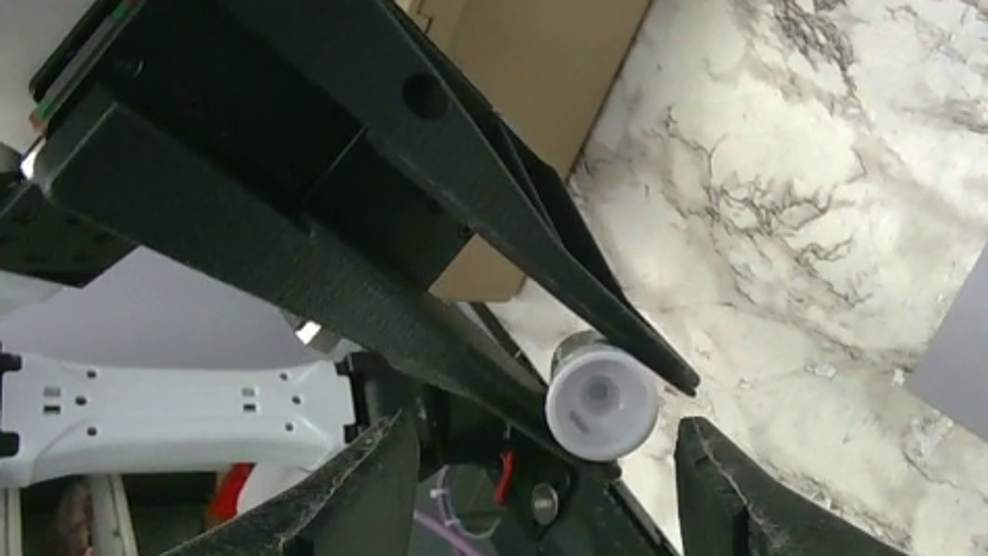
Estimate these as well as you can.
> What's the approach-axis offset to the small white cap seen at x=600, y=392 from the fingertips? Tell me briefly.
0.2 inches ahead.
> what sideways move puts the gripper in line with the small white cap seen at x=600, y=392? Tell me briefly.
Roughly 0.4 inches to the right.
